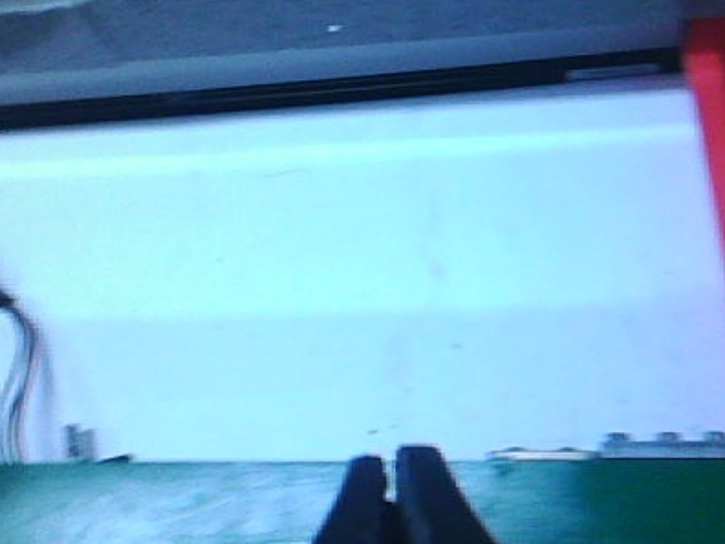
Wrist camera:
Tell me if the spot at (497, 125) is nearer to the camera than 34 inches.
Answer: yes
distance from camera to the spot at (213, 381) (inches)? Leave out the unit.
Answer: 14.4
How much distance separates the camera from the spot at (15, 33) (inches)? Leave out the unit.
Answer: 13.7
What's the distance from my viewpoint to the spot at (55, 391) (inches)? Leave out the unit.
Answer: 14.8
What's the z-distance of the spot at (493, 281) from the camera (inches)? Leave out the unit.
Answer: 14.3
